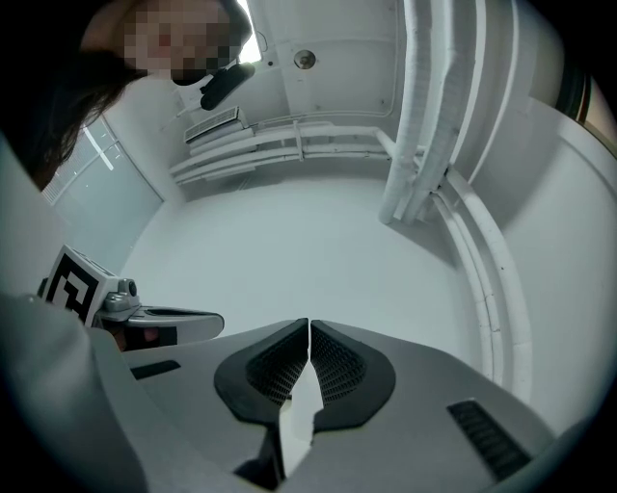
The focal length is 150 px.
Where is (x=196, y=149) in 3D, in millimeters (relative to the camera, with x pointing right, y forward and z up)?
(-1435, 1362, 1231)

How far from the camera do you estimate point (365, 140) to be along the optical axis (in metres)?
1.27

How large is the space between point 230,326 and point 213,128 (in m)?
2.03

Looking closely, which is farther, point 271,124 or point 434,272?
point 271,124

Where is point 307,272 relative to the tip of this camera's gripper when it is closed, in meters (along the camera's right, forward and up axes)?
(-0.011, 0.849, -0.121)

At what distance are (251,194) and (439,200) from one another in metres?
1.76

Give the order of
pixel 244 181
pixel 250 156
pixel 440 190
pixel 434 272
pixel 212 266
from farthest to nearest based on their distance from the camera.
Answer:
pixel 244 181
pixel 250 156
pixel 212 266
pixel 434 272
pixel 440 190

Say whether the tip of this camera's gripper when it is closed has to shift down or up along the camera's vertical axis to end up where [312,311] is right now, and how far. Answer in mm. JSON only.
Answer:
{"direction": "down", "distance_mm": 327}

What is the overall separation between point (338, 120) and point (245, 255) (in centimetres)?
173.7

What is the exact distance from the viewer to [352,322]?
0.75 m

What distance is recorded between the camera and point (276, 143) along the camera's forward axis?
1.42 metres

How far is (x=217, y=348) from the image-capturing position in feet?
0.19

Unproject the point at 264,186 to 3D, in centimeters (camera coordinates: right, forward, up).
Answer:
(-53.7, 162.2, 72.2)

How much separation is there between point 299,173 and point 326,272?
4.324ft

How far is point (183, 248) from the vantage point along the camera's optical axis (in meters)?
1.24

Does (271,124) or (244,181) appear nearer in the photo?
(271,124)

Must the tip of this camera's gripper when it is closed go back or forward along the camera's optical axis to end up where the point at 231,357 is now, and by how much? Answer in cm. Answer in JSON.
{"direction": "back", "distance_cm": 5.4}

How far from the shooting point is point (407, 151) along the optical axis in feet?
2.06

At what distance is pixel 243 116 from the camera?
1.24m

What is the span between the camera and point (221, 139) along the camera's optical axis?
130.0 centimetres

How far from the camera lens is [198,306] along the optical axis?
0.89 meters

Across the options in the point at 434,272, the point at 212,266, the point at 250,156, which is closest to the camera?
the point at 434,272

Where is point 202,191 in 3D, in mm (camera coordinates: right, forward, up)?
(-1643, 1873, 860)

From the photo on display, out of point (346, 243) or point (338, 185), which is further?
point (338, 185)

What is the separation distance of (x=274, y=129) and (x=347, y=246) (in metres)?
1.47

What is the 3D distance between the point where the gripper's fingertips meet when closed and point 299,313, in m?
0.79

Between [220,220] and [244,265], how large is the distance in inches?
28.09
